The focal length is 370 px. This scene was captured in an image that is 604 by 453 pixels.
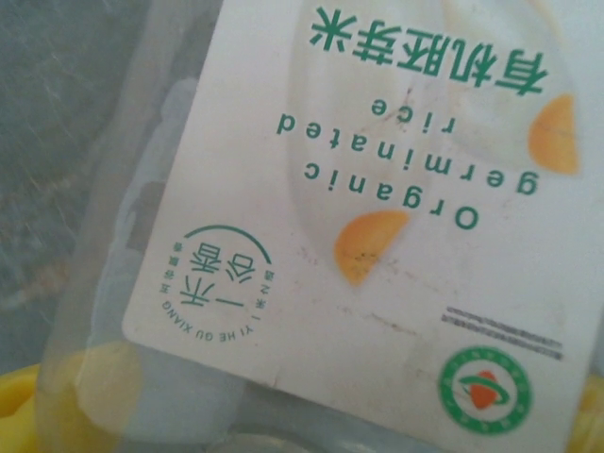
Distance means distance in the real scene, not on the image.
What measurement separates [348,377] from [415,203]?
0.99 inches

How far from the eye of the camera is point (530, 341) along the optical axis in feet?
0.15

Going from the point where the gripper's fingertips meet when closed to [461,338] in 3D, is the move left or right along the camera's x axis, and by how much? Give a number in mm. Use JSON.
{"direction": "right", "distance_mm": 20}

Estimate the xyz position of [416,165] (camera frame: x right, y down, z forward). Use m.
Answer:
(0.016, -0.008, 0.050)

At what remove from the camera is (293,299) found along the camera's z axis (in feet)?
0.17

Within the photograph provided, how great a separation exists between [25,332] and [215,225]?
0.388 ft

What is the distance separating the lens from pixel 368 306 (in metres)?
0.05

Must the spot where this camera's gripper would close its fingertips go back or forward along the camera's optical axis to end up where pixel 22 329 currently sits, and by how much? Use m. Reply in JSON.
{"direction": "forward", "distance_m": 0.036}

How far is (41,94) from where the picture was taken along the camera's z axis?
0.438ft

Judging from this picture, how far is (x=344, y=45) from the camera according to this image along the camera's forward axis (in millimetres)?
53

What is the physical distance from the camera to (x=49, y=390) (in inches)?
2.75

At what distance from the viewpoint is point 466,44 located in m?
0.05

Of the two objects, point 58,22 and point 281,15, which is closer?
point 281,15

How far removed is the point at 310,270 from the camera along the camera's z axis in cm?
5.2

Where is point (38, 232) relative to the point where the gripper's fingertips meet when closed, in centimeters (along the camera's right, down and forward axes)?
(-9.3, -3.3, 3.7)

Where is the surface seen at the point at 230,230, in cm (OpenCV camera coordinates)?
(-1.0, 0.0, 5.4)

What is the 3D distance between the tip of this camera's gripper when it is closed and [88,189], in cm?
9.6

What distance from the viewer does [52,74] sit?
0.13 meters

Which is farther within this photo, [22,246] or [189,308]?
[22,246]

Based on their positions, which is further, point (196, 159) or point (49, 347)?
point (49, 347)

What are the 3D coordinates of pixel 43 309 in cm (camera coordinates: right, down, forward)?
(-8.9, 2.9, 12.9)

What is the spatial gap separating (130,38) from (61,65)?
0.03 m

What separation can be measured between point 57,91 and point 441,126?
0.14 meters

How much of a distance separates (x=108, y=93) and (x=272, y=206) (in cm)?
11.0

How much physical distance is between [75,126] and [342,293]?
0.413 ft
